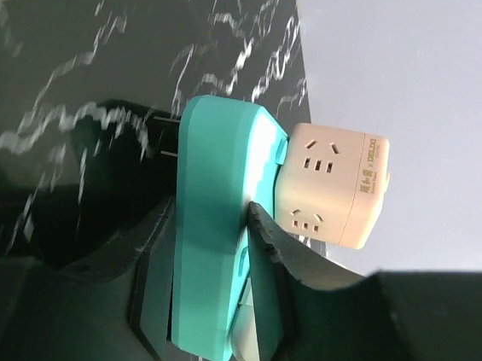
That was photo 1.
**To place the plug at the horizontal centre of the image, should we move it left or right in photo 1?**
left

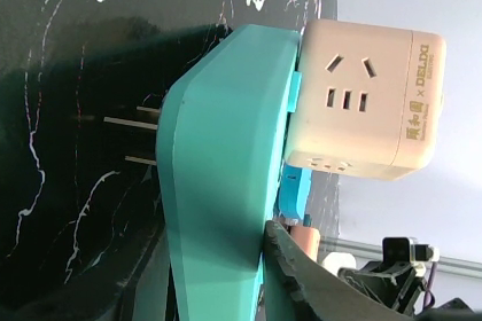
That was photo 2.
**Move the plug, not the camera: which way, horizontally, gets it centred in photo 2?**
left

